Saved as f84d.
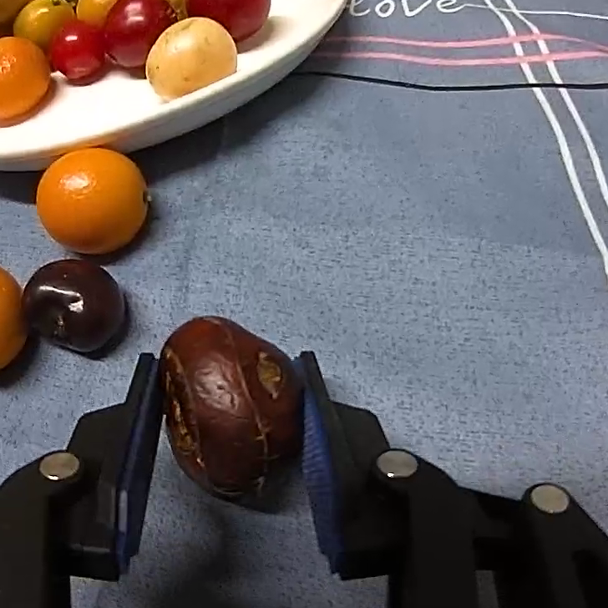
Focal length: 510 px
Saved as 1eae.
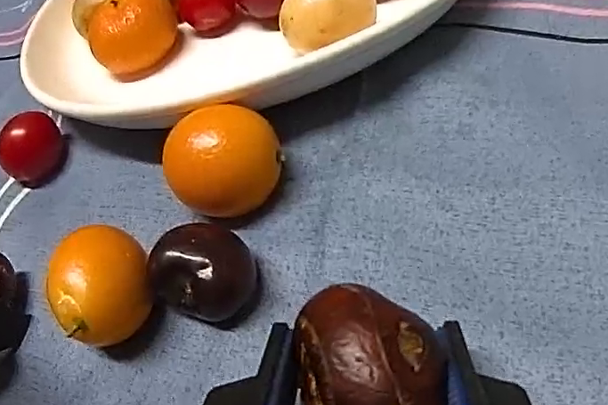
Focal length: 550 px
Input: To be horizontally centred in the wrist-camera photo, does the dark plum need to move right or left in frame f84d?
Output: Right
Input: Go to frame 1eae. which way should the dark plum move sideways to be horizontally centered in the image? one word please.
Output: Right
